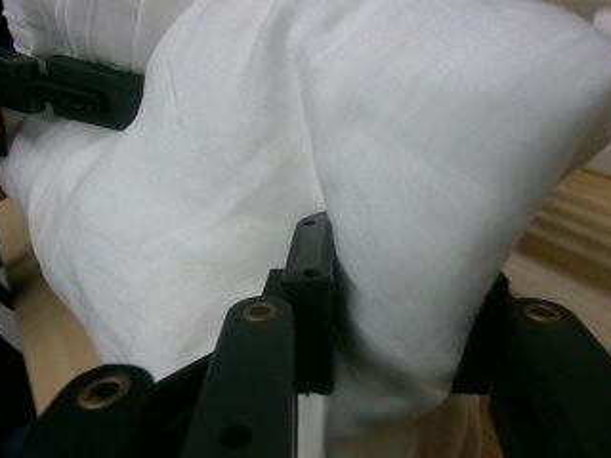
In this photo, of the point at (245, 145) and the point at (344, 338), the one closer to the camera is the point at (344, 338).
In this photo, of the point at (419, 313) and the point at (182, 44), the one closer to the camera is the point at (419, 313).
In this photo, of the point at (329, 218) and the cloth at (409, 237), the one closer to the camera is the cloth at (409, 237).
